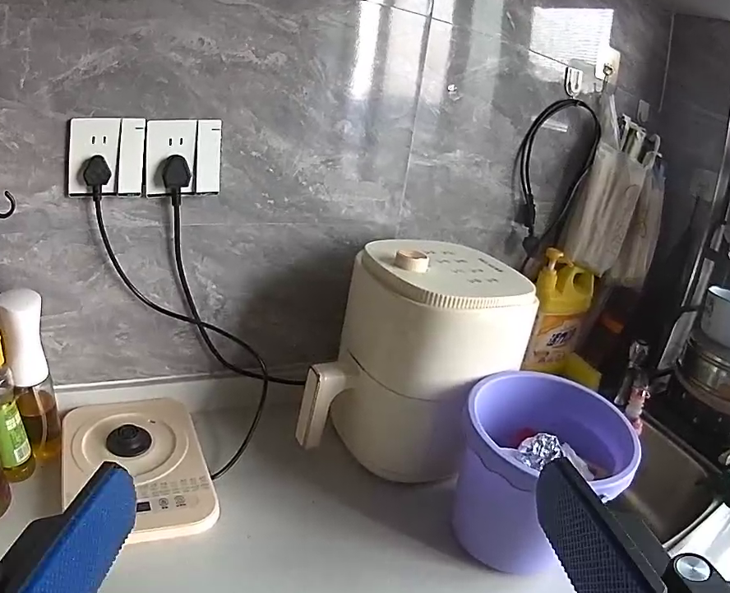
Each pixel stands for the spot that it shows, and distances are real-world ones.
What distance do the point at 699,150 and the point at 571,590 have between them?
0.82 m

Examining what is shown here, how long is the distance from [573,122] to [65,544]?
0.89 meters

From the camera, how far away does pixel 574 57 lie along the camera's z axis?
729mm

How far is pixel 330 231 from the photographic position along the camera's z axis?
0.67 meters

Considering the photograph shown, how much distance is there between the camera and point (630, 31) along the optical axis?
2.501ft

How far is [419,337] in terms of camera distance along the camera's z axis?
519 millimetres

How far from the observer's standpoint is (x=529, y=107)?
73.2cm

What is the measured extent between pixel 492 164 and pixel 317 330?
0.36 m

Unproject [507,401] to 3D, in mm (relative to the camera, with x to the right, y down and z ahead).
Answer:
(166, 120, 561)

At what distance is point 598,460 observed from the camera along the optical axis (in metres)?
0.52

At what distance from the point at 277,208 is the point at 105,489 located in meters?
0.55

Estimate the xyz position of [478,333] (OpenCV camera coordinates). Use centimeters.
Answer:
(11.9, 3.8, 52.3)

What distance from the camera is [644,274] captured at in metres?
0.88

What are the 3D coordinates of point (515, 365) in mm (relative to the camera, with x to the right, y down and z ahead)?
(182, 81, 586)

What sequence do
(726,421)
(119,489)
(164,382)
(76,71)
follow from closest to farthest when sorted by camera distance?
(119,489) → (76,71) → (164,382) → (726,421)

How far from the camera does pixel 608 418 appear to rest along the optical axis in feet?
1.69

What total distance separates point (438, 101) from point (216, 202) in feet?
1.08

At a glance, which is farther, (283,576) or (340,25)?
(340,25)

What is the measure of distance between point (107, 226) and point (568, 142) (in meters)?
0.72

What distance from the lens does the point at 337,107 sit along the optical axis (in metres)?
0.60

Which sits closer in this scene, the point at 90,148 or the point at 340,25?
the point at 90,148

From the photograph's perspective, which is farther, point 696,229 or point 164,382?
point 696,229

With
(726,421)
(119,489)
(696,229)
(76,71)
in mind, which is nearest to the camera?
(119,489)
